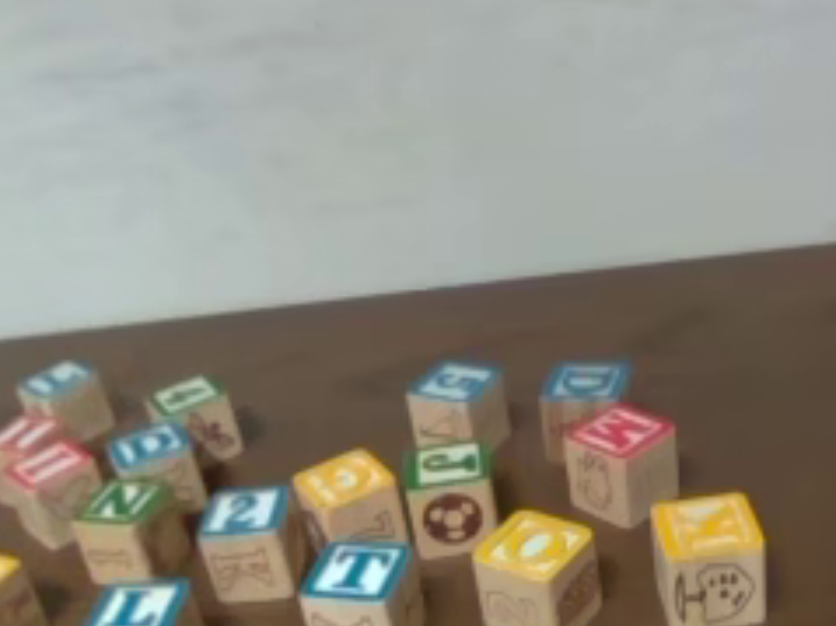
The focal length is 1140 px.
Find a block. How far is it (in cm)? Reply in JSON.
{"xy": [540, 589], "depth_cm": 35.1}
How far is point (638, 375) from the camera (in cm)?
50.8
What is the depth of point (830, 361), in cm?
48.7
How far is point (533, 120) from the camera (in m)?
0.574
